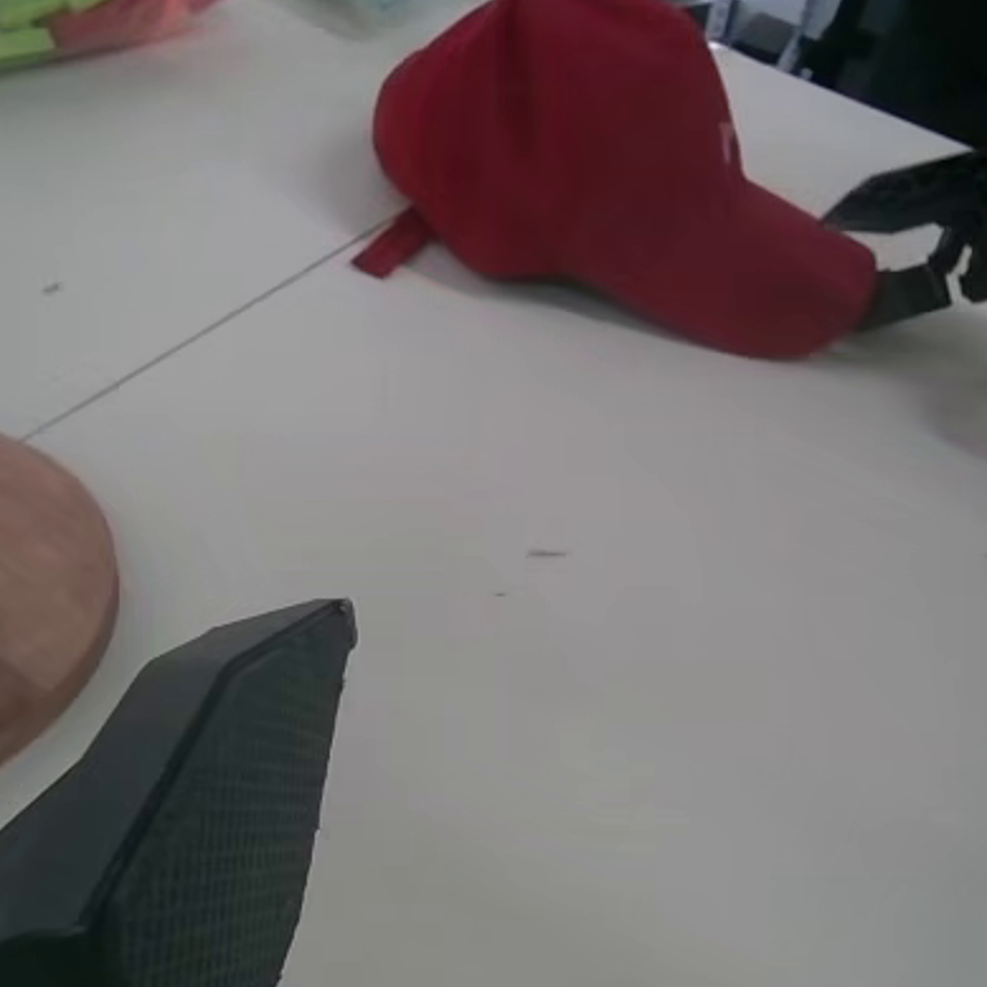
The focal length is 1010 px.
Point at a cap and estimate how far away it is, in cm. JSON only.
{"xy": [584, 153], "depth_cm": 43.3}
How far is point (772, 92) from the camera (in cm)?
69.1
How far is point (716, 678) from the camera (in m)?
0.303
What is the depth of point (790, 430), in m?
0.409
